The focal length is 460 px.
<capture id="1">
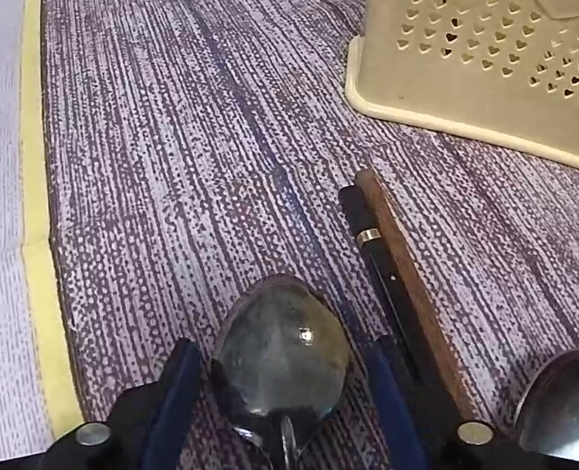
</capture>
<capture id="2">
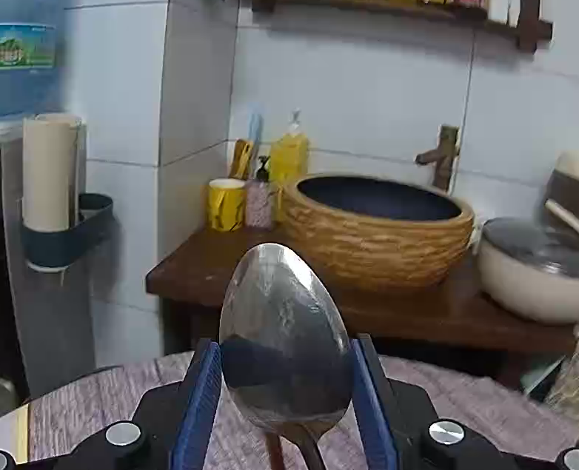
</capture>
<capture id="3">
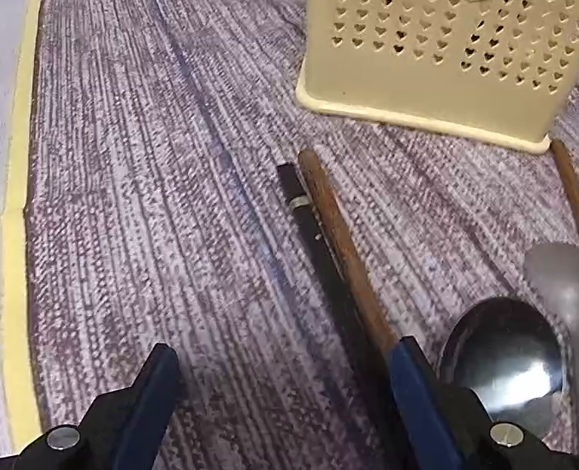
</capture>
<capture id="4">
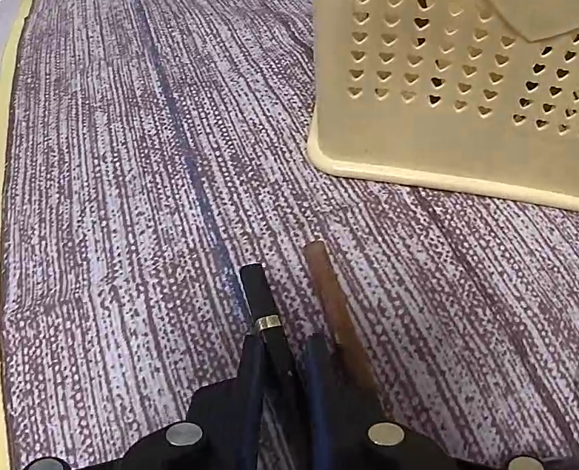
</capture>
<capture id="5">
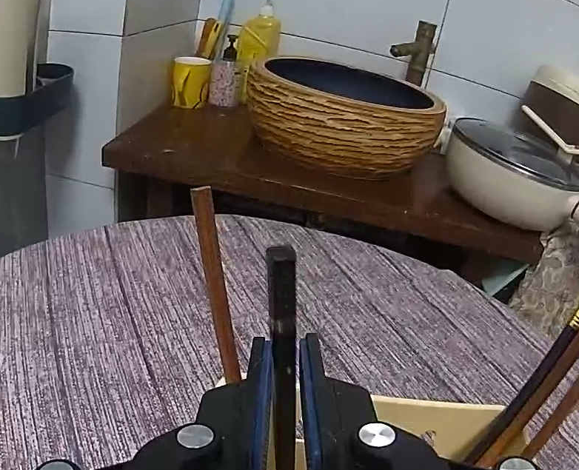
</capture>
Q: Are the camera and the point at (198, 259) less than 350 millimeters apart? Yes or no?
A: No.
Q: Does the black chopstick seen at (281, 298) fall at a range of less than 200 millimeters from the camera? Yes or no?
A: Yes.
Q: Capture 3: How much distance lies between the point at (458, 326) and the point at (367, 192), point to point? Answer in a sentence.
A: It comes to 72 millimeters.
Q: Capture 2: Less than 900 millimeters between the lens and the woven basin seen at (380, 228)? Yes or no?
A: Yes.
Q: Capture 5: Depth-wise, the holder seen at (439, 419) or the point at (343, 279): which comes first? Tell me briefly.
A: The holder seen at (439, 419), it seems.
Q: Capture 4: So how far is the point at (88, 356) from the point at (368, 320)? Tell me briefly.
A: approx 87 millimeters
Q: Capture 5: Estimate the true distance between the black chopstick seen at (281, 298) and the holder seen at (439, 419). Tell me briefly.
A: Looks like 121 millimeters.
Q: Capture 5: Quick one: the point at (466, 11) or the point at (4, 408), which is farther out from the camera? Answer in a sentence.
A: The point at (466, 11) is the more distant one.
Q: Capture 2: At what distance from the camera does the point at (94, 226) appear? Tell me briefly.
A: Maybe 703 millimeters.
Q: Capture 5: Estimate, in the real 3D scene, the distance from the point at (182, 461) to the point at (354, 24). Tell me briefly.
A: Straight line: 1071 millimeters.
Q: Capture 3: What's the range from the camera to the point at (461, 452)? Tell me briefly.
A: 69 millimeters, roughly.
